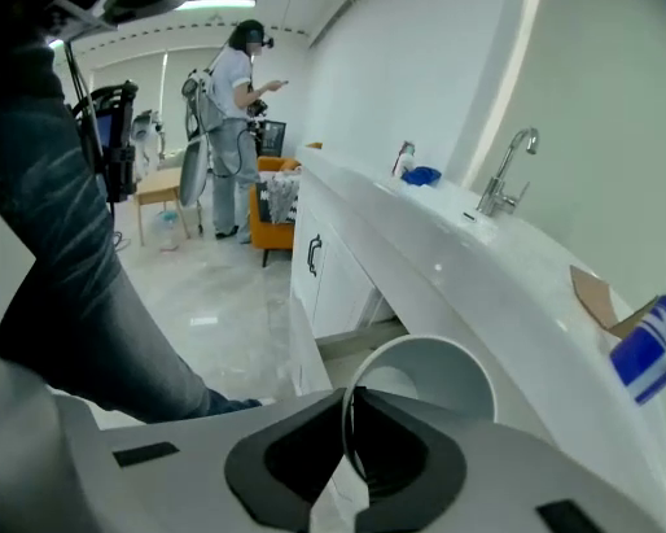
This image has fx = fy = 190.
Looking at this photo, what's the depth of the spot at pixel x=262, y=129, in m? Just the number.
2.889
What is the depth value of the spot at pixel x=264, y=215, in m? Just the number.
1.104
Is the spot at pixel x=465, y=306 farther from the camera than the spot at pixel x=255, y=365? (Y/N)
N
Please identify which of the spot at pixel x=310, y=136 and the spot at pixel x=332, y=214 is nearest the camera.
spot at pixel x=332, y=214
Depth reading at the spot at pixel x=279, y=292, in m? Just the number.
1.135
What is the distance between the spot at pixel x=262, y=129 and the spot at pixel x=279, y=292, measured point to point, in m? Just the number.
3.132
